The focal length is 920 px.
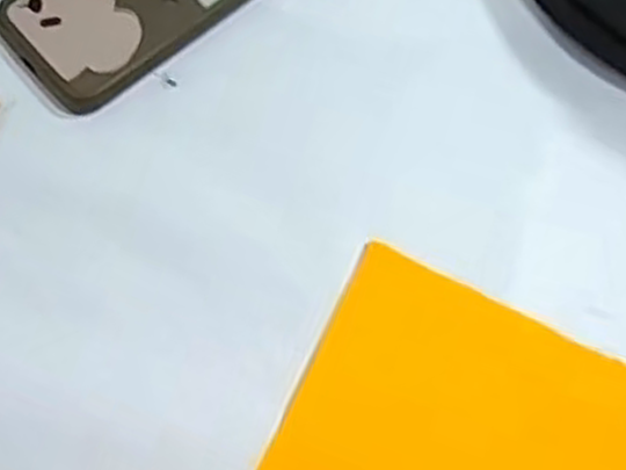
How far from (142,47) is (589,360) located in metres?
0.249

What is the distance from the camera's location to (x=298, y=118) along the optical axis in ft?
1.500

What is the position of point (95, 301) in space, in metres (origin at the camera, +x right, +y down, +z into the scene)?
(-0.097, 0.030, 0.410)

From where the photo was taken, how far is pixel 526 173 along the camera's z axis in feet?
1.516

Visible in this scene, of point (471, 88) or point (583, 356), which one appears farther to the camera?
point (471, 88)

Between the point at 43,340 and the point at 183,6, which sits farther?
the point at 183,6

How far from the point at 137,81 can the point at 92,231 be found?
80 millimetres

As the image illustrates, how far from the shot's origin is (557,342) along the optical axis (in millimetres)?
431

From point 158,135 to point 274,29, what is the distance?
8.4cm

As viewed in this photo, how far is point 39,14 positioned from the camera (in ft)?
1.465

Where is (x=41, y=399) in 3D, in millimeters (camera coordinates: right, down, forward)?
(-115, 70, 390)

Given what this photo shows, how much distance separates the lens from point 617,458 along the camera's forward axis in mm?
412

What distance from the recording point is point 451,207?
1.487 feet

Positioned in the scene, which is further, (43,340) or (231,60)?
(231,60)

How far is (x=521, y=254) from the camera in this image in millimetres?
447

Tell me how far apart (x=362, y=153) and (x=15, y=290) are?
0.177m

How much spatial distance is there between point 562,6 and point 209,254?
0.221 meters

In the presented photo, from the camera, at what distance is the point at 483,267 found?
44.2 cm

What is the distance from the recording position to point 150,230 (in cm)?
42.6

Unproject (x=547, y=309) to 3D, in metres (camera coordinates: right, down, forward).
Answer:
(0.102, 0.031, 0.437)

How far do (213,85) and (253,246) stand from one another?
8.5 centimetres
